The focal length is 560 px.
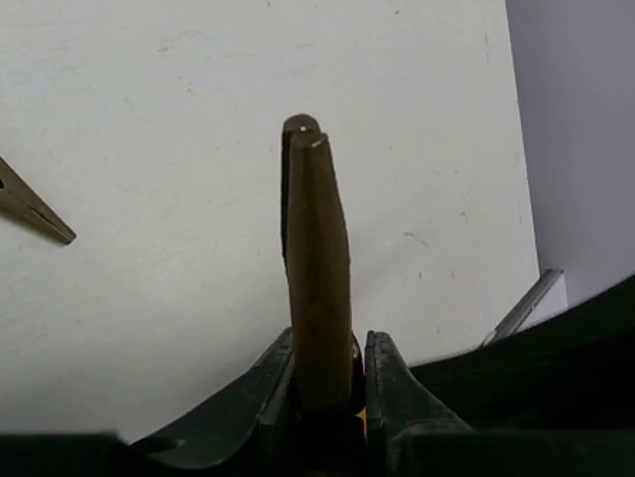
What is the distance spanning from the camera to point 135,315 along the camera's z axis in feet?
0.87

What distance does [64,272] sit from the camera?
24.1 centimetres

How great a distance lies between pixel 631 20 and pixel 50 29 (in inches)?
20.01

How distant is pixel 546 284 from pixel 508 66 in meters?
0.25

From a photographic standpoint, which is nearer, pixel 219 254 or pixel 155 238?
pixel 155 238

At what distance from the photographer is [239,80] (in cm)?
30.9

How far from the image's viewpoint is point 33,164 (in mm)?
233

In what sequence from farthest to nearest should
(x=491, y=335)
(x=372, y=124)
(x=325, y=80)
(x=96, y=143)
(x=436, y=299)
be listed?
(x=491, y=335) > (x=436, y=299) > (x=372, y=124) > (x=325, y=80) > (x=96, y=143)

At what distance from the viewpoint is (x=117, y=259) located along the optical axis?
0.26 metres

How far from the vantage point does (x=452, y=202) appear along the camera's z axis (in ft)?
1.56

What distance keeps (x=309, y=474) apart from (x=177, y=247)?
18.4 centimetres

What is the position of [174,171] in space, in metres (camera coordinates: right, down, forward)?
(-0.069, -0.032, 0.280)

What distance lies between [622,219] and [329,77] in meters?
0.41

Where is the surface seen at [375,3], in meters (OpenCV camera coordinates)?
(0.041, -0.162, 0.396)

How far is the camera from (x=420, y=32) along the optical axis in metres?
0.44

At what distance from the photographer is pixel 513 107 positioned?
1.855 feet

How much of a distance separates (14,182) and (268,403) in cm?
17.2

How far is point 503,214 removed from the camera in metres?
0.55

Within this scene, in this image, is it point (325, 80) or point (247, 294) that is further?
point (325, 80)

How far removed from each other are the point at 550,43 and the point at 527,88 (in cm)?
5.0

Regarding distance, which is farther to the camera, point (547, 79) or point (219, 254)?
point (547, 79)

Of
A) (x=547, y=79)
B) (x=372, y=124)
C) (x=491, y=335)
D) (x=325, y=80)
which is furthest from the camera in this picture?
(x=547, y=79)

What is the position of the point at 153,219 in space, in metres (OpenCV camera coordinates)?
(-0.077, -0.008, 0.271)
